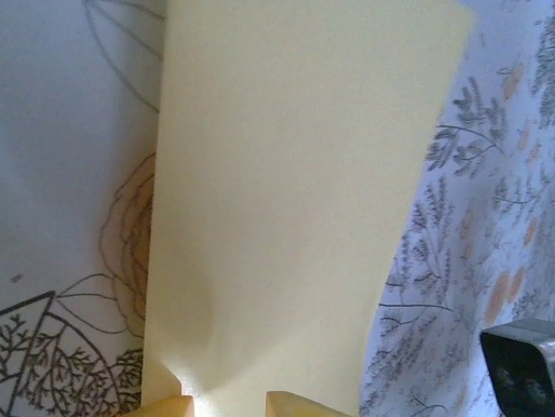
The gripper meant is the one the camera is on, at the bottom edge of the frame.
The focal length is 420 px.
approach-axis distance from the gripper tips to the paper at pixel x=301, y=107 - 3 centimetres
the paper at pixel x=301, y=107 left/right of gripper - right
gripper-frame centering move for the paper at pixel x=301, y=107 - right by 2 centimetres, up by 6 centimetres
